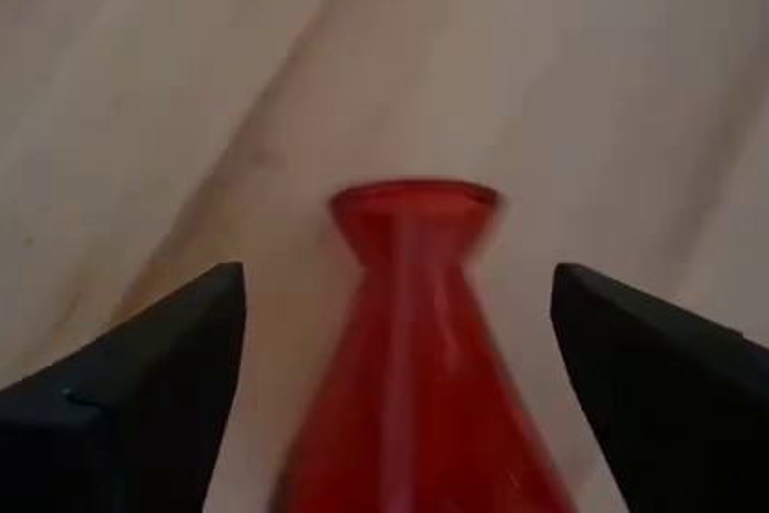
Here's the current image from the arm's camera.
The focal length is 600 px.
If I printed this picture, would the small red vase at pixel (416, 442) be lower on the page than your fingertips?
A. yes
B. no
A. yes
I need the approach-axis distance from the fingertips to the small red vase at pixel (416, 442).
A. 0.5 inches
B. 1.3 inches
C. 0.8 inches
B. 1.3 inches
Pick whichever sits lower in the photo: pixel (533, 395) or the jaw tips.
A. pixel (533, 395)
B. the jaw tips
A. pixel (533, 395)
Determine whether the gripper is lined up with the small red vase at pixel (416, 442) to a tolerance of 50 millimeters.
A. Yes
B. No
B. No
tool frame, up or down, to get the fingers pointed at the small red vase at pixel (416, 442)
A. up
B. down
B. down
